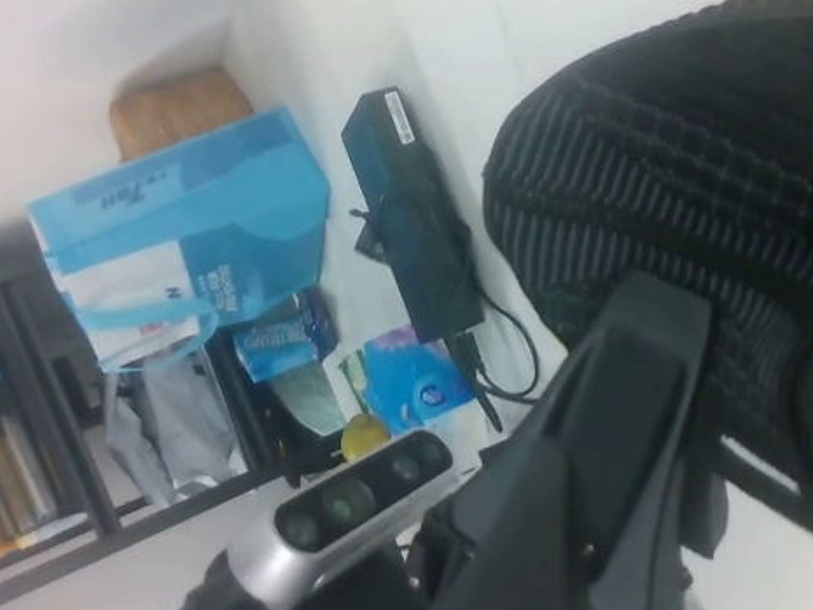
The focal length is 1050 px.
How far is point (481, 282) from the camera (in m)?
0.846
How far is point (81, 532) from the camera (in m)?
1.915
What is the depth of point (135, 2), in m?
1.153
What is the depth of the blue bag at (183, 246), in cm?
111.6
